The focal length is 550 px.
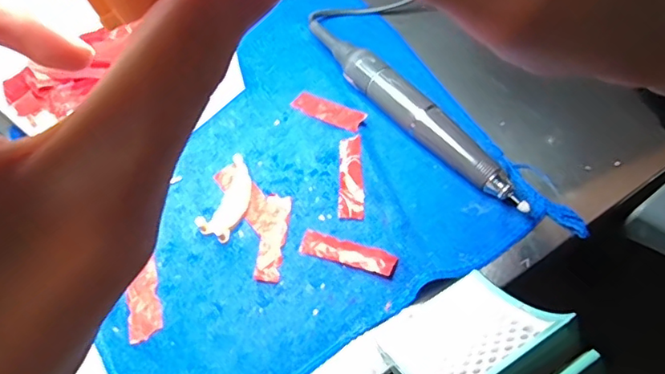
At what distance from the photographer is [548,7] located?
0.142 metres

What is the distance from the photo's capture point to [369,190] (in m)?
0.359

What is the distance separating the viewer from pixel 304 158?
0.382 meters

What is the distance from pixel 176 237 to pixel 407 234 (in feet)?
0.485

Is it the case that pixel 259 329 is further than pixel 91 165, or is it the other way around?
pixel 259 329

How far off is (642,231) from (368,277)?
194mm

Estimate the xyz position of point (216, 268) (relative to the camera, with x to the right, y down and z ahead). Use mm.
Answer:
(-72, 51, 345)

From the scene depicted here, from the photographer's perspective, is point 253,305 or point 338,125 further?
point 338,125

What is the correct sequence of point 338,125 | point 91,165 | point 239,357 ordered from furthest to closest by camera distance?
point 338,125 → point 239,357 → point 91,165

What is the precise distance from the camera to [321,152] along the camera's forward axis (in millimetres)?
383

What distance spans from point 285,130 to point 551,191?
187 millimetres

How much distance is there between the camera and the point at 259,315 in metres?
0.329

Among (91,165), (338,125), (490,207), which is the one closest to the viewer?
(91,165)

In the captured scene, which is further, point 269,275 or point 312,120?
point 312,120

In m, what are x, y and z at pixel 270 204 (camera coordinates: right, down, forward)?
(-0.040, 0.011, 0.362)

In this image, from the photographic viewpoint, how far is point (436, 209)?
35.8cm

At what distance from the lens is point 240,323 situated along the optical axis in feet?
1.074

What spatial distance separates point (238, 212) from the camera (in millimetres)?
359

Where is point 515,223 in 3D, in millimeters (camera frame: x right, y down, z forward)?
(117, 23, 348)

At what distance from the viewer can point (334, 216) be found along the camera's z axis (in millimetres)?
357

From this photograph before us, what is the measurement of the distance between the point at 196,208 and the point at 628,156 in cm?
29.0

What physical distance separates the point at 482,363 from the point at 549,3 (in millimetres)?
183
